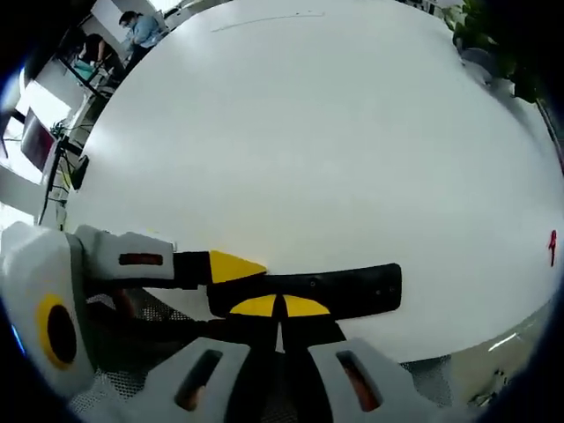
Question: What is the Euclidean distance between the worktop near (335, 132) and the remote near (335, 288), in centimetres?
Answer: 13.4 centimetres.

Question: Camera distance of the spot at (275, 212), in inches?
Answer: 6.0 inches.

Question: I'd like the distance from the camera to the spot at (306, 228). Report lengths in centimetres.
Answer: 14.4 centimetres.

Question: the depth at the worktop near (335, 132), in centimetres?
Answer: 15.7 centimetres.

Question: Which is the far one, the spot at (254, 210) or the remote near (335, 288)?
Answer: The spot at (254, 210).

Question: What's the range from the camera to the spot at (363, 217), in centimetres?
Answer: 13.7 centimetres.

